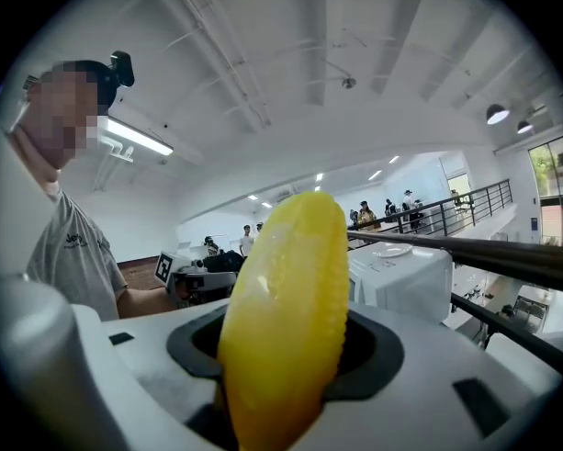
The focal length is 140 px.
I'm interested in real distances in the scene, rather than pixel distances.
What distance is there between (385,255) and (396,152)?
3.10m

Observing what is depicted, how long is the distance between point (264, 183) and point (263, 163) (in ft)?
1.30

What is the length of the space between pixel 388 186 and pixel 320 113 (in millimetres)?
5684

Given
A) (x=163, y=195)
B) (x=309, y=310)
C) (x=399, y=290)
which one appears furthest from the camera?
(x=163, y=195)

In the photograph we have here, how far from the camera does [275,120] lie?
249.7 cm

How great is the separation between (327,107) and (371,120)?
96.7 centimetres

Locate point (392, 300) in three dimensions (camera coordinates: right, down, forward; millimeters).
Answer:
(259, 176, 245)

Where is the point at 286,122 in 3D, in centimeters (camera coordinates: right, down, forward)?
(8.0, -210.2, 246.1)

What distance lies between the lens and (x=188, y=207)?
2.93m

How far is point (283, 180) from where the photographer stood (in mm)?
2500

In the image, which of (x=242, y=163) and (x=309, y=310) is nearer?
(x=309, y=310)

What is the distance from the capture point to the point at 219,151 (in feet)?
9.01

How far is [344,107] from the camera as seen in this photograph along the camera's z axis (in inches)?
88.65

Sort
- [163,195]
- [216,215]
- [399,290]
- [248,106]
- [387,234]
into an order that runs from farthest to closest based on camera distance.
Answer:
[216,215]
[163,195]
[248,106]
[387,234]
[399,290]

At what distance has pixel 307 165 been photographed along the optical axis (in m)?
2.42

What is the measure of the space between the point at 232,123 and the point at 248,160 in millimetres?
795

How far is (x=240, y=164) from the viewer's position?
2.65 m

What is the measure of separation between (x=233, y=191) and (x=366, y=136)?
9.485ft

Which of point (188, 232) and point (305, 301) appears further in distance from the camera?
point (188, 232)

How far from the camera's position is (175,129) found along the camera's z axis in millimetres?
1803

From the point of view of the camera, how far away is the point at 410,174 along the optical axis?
4.33 meters

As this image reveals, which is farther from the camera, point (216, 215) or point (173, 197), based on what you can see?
point (216, 215)

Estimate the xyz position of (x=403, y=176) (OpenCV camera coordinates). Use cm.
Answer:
(537.9, -219.8, 472.7)
